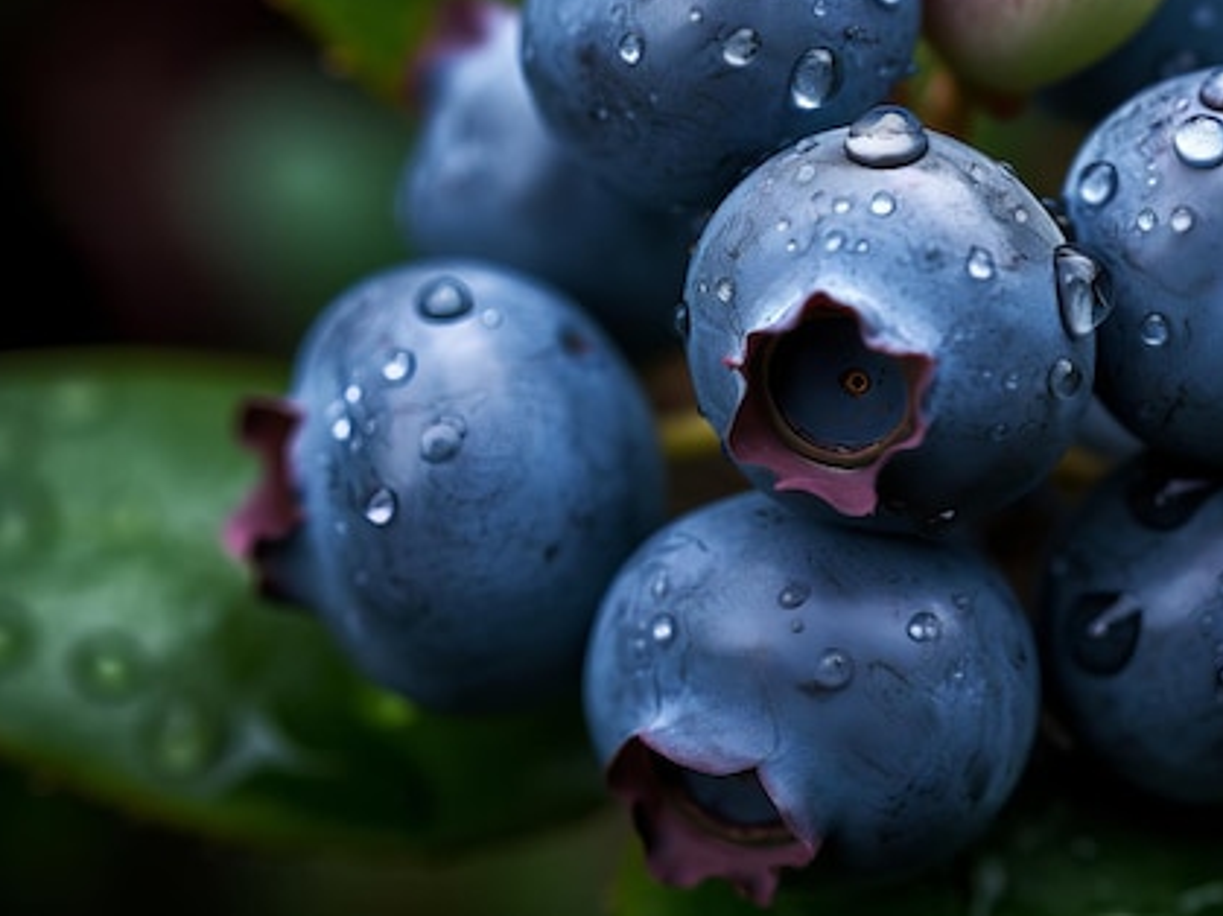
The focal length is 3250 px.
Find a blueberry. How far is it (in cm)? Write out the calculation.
Pixel: (807, 695)
Endpoints: (585, 684), (1034, 707)
Apparent span = sqrt((1034 - 585)**2 + (707 - 684)**2) = 450 px
Real span ~ 1.4 cm
Depth = focal length * real span / apparent span = 3250 * 1.4 / 450 = 10.1 cm
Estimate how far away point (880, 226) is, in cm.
9.3
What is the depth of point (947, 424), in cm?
9.4
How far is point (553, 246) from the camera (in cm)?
11.6
